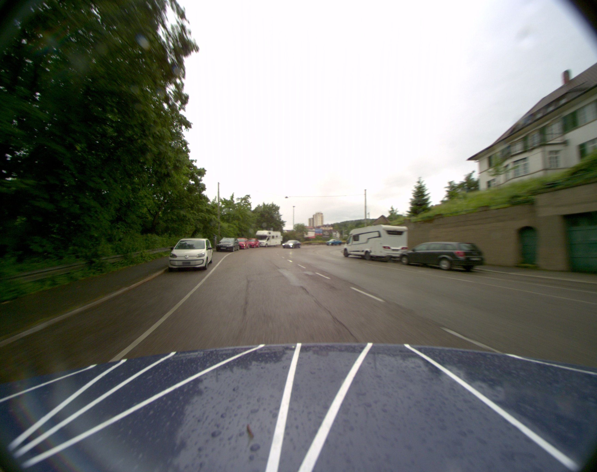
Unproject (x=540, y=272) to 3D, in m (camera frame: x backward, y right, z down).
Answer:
(-10.08, 11.59, 1.63)

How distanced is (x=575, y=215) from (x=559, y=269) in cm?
264

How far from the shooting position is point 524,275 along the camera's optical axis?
30.8 ft

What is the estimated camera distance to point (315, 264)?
12.8 meters

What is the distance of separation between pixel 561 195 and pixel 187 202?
80.1 ft

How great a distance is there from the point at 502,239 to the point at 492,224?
3.59ft

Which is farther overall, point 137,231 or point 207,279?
point 137,231

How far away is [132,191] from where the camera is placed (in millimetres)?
14239

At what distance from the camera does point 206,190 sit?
20605 millimetres

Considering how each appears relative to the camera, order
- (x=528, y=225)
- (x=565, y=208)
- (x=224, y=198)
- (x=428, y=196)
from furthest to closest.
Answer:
(x=224, y=198)
(x=428, y=196)
(x=528, y=225)
(x=565, y=208)

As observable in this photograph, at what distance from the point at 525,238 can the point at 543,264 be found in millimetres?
1809

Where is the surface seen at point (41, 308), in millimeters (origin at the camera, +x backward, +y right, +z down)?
(-4838, -5957, 1621)

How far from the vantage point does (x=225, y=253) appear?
20.4 m

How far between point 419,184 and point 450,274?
60.1 feet

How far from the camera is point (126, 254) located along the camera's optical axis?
32.5 feet

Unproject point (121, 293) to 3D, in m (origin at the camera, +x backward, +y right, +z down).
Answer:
(-6.27, -5.33, 1.64)

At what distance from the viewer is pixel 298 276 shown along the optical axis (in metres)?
8.92

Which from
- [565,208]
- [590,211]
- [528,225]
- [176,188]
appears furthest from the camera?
[176,188]

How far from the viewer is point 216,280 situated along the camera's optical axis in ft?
27.3

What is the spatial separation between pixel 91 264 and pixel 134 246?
2802mm

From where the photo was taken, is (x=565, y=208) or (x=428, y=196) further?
(x=428, y=196)

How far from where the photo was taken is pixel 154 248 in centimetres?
1300

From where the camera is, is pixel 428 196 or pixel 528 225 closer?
pixel 528 225
